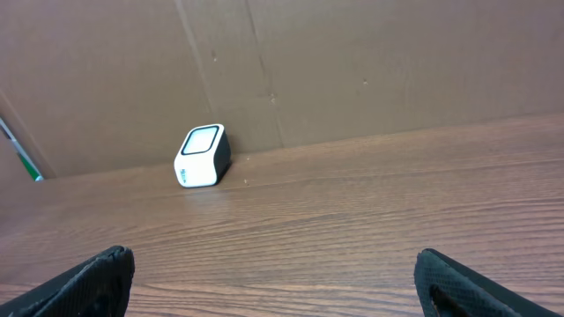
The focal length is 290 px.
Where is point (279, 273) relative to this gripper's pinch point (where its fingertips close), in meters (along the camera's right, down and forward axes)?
(0.000, 0.101, 0.239)

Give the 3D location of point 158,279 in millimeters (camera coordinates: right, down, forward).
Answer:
(-158, 159, 369)

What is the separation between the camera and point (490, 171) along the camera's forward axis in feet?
1.354

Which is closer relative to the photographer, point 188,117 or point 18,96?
point 188,117

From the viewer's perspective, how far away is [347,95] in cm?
58.4

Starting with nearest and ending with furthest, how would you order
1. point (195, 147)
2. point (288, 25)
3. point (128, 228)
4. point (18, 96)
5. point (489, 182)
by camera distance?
point (489, 182) → point (128, 228) → point (288, 25) → point (195, 147) → point (18, 96)

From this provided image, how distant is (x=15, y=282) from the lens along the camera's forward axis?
435 mm

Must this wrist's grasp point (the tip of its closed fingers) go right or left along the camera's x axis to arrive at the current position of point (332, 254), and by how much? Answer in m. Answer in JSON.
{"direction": "right", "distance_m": 0.064}

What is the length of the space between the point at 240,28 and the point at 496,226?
52.6 cm

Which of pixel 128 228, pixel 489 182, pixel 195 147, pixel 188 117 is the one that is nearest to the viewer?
pixel 489 182

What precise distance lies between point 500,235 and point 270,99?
460 mm

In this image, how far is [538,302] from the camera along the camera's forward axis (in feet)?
0.788

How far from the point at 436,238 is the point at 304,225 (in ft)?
0.534

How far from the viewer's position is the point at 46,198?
0.733 meters

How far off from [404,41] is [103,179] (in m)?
0.789

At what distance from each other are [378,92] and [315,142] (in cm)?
17.1

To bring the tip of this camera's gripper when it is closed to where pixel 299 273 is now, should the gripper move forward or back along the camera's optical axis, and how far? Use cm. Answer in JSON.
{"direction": "forward", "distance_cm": 23.2}

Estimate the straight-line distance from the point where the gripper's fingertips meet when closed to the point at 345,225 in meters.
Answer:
0.303

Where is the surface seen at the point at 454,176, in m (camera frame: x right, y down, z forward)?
(0.259, 0.029, 0.422)

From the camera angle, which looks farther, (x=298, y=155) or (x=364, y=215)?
(x=298, y=155)

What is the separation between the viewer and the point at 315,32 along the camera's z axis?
54.0 centimetres

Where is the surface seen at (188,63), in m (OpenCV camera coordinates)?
(-0.200, -0.205, 0.624)

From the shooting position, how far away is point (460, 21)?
48.4 centimetres

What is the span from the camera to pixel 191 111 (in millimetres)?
679

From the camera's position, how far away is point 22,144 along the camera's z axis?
2.857ft

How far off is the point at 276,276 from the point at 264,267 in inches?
0.92

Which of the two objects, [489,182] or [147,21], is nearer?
[489,182]
